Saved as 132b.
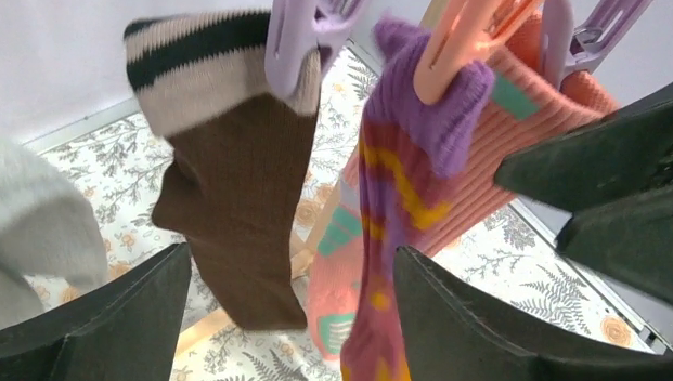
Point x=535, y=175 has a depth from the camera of 17.7 centimeters.
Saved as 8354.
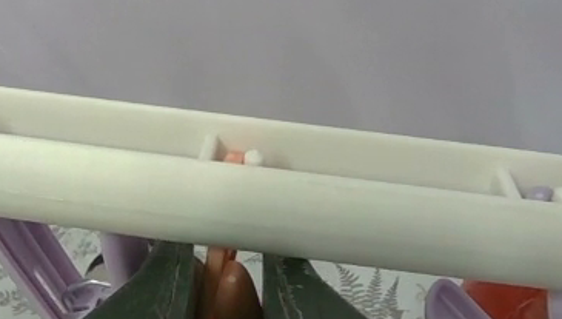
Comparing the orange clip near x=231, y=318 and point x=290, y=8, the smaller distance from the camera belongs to the orange clip near x=231, y=318.
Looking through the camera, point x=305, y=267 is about 11.4 centimeters away.
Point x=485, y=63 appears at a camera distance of 52.4 centimeters.
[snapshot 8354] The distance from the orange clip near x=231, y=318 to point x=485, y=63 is 45.6 centimeters.
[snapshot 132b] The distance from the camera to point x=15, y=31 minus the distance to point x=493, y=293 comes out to -16.3 centimeters.
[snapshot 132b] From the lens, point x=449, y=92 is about 15.5 centimeters away.
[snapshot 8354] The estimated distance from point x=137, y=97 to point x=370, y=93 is 24.4 centimeters.
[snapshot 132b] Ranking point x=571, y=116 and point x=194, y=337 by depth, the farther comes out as point x=194, y=337.
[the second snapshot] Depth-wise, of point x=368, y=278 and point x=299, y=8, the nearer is point x=299, y=8.
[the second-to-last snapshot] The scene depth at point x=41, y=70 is 47.0 centimeters.
